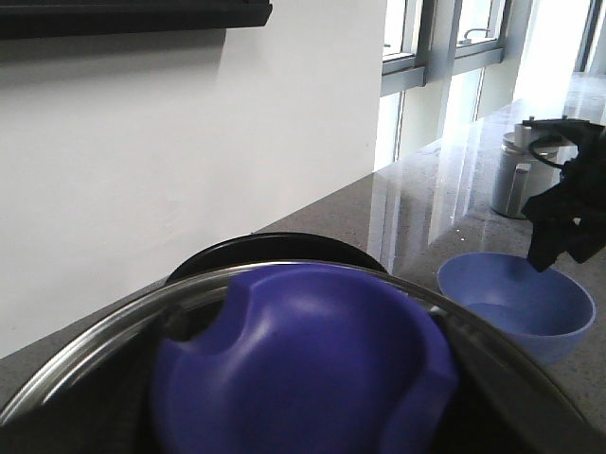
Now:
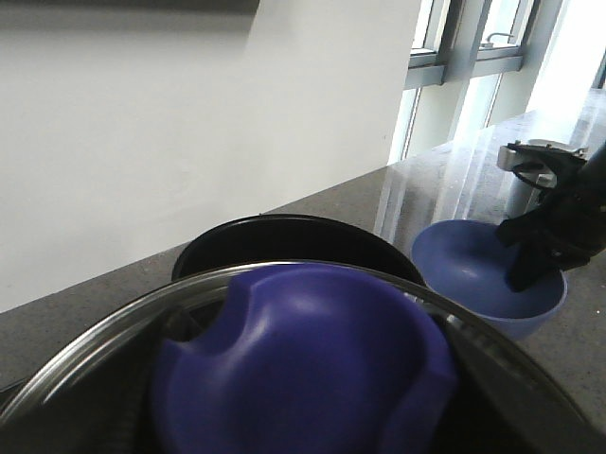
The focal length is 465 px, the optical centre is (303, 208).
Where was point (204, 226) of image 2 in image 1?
[195, 250]
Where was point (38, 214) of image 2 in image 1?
[35, 257]
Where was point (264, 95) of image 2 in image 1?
[242, 119]
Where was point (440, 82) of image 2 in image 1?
[422, 83]
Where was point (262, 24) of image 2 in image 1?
[232, 53]
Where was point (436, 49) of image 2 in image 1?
[414, 52]
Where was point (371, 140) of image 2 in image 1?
[354, 149]
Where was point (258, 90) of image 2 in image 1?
[236, 115]
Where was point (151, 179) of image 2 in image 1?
[140, 211]
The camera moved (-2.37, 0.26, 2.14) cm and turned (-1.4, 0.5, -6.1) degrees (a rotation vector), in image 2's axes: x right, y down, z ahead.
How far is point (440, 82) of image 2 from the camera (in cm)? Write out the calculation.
In image 1: (422, 83)
Lens distortion: small
Corrected for the turn = (422, 83) rotated by (1.4, -0.5, 6.1) degrees = (432, 84)
Shift in x = 432 - 440 = -8 px, too small to triangulate
Depth: about 162.5 cm
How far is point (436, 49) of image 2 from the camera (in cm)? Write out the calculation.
In image 1: (414, 52)
Lens distortion: small
Corrected for the turn = (414, 52) rotated by (1.4, -0.5, 6.1) degrees = (427, 52)
Shift in x = 427 - 436 = -9 px, too small to triangulate
Depth: about 157.0 cm
